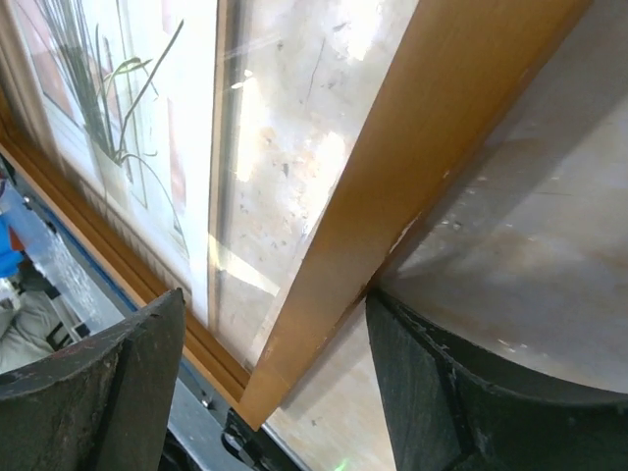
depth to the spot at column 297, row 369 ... 7.8 in
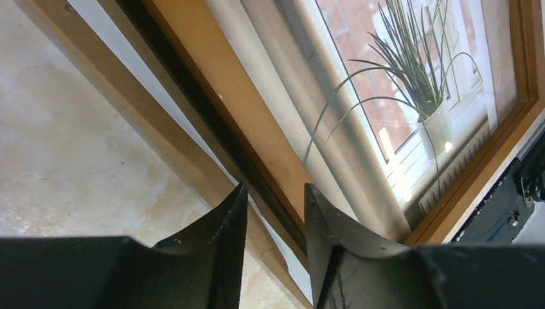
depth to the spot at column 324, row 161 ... 8.1 in
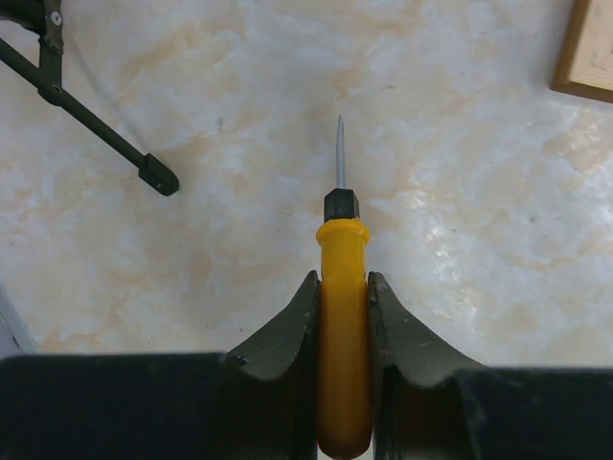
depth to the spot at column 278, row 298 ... 9.0 in
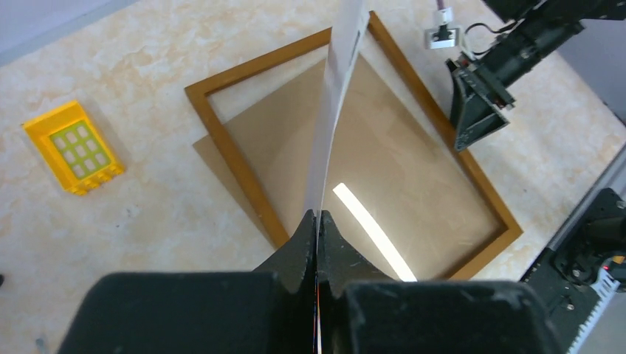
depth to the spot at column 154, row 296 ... 1.3 in
